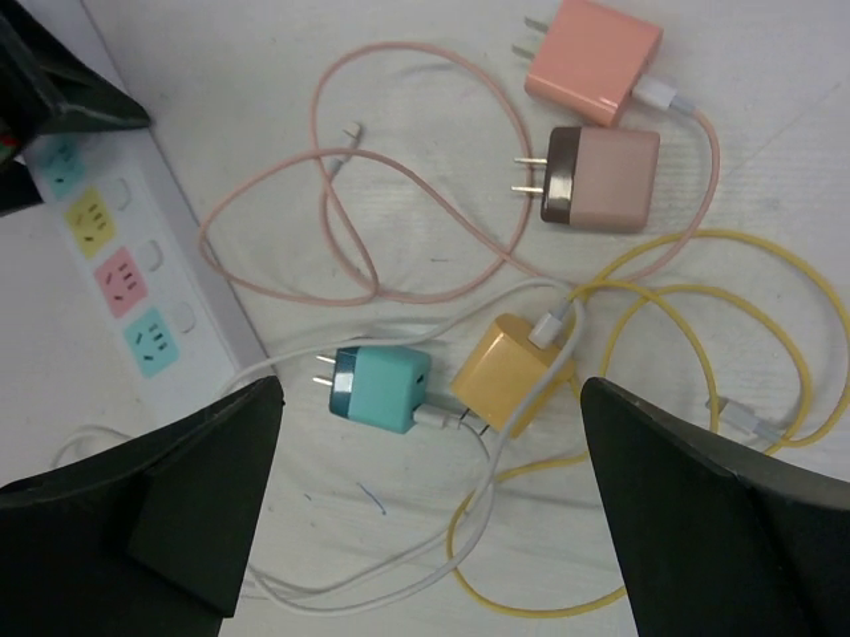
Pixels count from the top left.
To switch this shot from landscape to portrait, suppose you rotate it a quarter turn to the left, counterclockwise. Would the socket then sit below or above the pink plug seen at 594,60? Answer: Below
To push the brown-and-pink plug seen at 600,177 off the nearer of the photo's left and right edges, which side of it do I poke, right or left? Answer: Left
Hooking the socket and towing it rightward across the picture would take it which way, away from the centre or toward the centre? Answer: Toward the centre
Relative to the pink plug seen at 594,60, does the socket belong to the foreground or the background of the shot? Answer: The background
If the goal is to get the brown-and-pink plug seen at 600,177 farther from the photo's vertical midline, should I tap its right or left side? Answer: Left
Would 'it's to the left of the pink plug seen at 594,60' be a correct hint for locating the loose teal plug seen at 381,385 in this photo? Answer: Yes
